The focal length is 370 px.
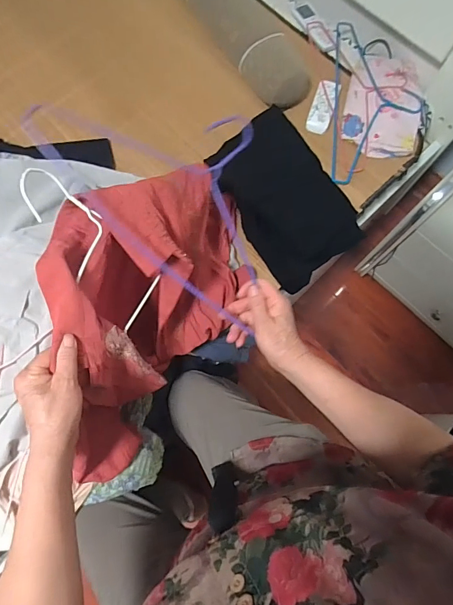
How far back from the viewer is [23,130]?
84.8cm

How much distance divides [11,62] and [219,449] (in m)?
1.01

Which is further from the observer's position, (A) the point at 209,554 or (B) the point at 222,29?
(B) the point at 222,29

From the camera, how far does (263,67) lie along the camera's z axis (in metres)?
0.88

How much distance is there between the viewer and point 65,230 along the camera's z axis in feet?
1.59

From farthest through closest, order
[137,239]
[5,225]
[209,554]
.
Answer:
[5,225] → [137,239] → [209,554]

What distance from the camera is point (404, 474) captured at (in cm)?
39.4

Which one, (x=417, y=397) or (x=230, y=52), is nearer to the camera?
(x=230, y=52)

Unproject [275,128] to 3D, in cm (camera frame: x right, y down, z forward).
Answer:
(10.9, -38.9, 82.4)

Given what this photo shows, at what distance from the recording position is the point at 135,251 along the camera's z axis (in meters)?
0.49

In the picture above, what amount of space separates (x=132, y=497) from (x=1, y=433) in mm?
239

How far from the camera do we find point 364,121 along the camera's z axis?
0.83 meters

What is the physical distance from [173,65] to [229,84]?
0.16 m

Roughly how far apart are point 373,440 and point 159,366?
0.36 meters

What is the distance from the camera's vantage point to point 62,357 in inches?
16.50

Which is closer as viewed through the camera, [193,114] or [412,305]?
[193,114]

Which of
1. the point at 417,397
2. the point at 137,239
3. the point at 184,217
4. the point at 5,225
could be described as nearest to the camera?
the point at 137,239

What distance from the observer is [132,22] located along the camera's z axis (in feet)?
3.12

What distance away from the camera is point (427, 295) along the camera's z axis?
982 millimetres

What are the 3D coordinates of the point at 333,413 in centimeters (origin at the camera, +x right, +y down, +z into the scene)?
(13.3, 13.8, 45.7)

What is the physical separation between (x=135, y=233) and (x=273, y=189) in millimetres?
425

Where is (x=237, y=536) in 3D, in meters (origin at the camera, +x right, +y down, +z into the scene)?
(0.010, 0.209, 0.330)

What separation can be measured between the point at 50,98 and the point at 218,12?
0.47 metres
